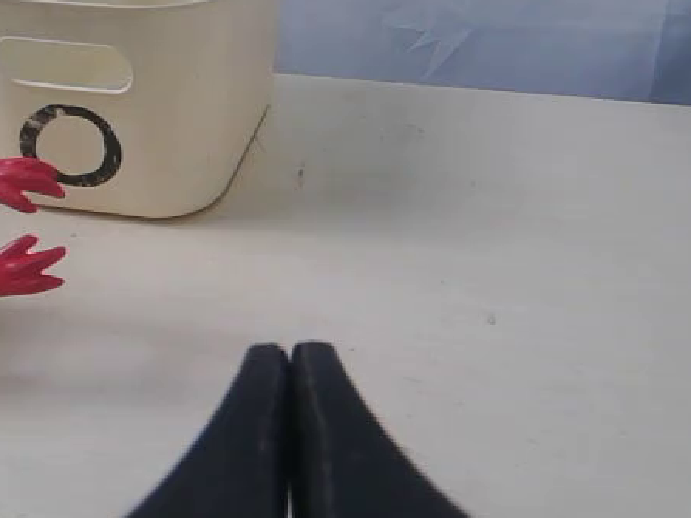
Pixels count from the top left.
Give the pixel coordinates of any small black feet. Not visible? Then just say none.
none
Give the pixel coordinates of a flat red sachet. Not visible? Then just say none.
none
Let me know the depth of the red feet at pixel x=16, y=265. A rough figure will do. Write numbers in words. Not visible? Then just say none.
Three hundred twenty-five millimetres
